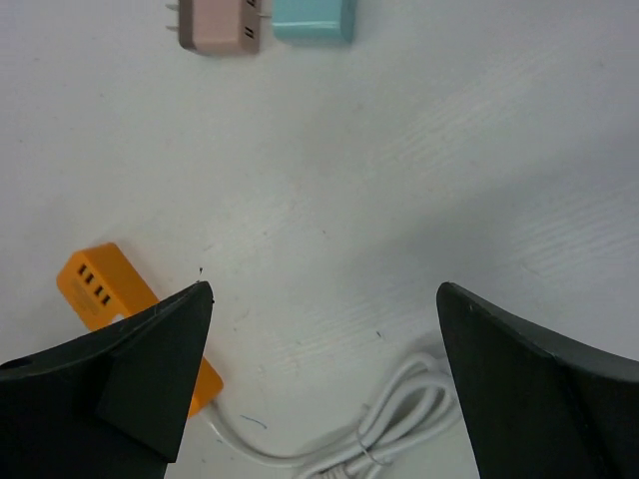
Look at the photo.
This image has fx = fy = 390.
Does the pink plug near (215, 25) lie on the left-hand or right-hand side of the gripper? Going by the photo, left.
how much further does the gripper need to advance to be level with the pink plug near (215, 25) About 17.1 cm along the axis.
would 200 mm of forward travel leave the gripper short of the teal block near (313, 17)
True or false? False
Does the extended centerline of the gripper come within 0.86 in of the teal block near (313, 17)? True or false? False
